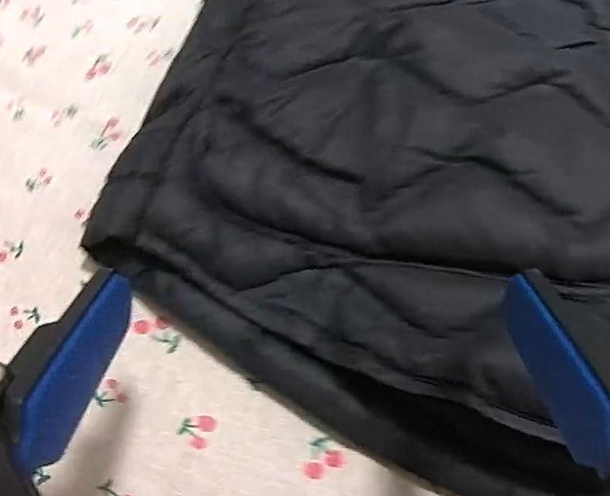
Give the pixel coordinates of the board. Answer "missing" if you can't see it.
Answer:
missing
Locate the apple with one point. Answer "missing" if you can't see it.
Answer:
missing
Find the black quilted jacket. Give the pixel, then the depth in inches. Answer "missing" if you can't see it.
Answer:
(488, 116), 8.3 inches
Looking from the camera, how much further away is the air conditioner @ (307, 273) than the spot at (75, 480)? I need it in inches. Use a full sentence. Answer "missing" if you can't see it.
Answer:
missing
